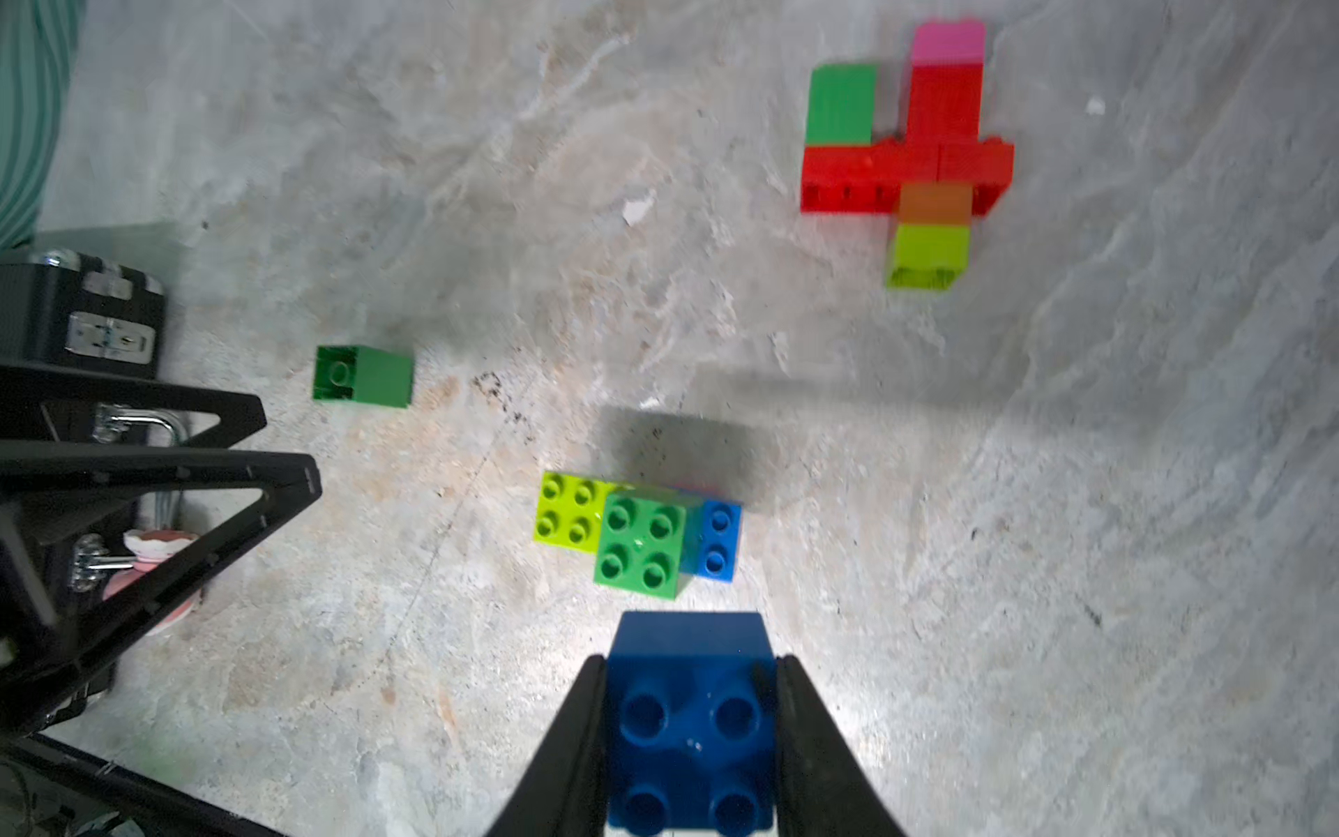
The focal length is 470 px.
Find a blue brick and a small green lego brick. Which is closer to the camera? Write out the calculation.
Blue brick: at (708, 562), depth ≈ 21.0 cm
Small green lego brick: at (369, 376), depth ≈ 27.9 cm
Depths: 21.0 < 27.9
Closer to the camera: blue brick
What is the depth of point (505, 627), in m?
0.282
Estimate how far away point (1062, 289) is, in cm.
24.4
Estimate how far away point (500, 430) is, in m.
0.296
